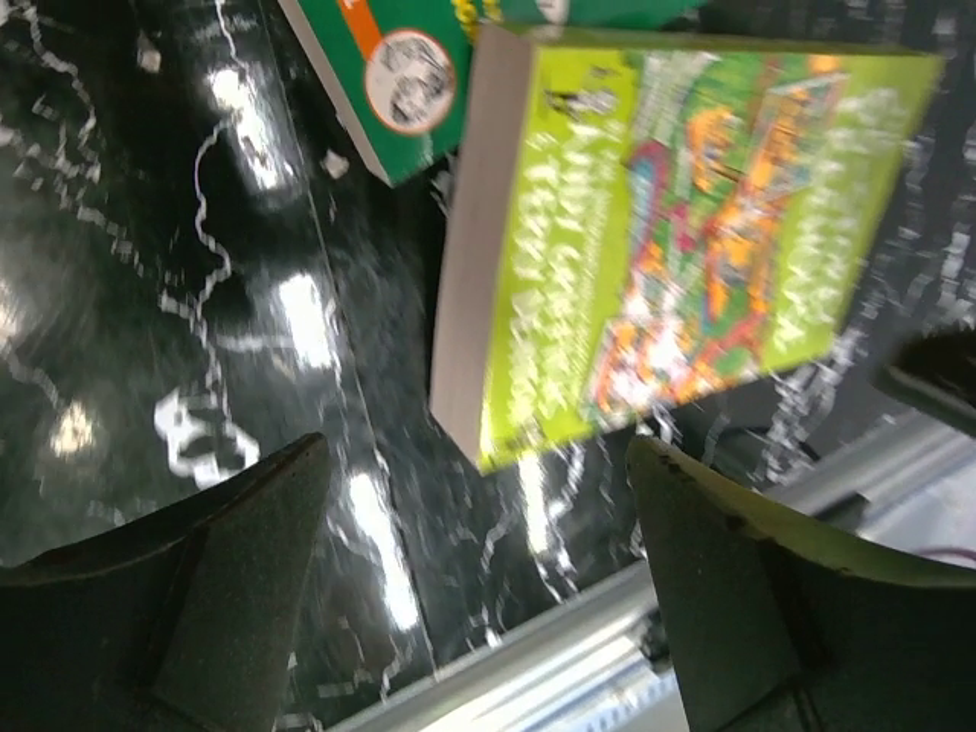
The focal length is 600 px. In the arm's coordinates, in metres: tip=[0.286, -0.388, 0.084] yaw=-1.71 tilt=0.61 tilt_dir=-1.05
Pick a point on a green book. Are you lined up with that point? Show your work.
Green book: at (673, 197)
Going straight down, the gripper lands at: (386, 340)
Error right in the image ~ 0.081 m
Error up in the image ~ 0.048 m
Image right, in the arm's axes = (cos(yaw), sin(yaw)) = (cos(-1.71), sin(-1.71)) = (-0.139, -0.990)
Image up, in the arm's axes = (-sin(yaw), cos(yaw)) = (0.990, -0.139)
Move = error right * image right + error up * image up = 0.081 * (-0.139, -0.990) + 0.048 * (0.990, -0.139) = (0.036, -0.087) m
Goal = tip + move = (0.286, -0.388) + (0.036, -0.087) = (0.322, -0.475) m
Length of the move = sqrt(0.036**2 + (-0.087)**2) = 0.094 m
Lined up (within 0.02 m)? 0.094 >= 0.02, so no
